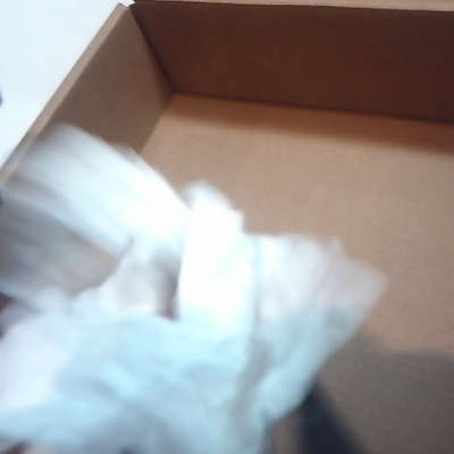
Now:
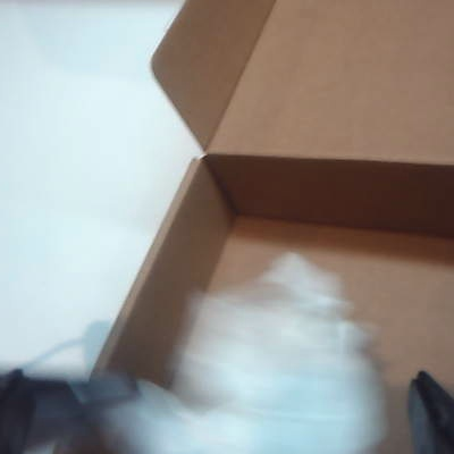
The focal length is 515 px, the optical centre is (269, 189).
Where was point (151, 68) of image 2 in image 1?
out of view
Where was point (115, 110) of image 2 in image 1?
out of view
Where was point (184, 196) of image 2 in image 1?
[101, 45]
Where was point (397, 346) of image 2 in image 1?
[343, 231]
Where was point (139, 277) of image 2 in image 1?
[34, 129]
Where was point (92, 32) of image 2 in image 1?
out of view
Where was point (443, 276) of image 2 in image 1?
[402, 159]
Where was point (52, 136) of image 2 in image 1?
out of view
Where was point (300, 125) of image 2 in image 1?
out of view
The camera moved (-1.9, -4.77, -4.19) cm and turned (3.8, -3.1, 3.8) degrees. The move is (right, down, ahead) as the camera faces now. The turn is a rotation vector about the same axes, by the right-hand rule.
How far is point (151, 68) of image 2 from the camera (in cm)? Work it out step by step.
Same point in image 1: out of view, so can't triangulate
Depth: about 25.9 cm
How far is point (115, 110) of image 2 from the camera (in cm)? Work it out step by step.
Same point in image 1: out of view, so can't triangulate
Depth: about 44.1 cm
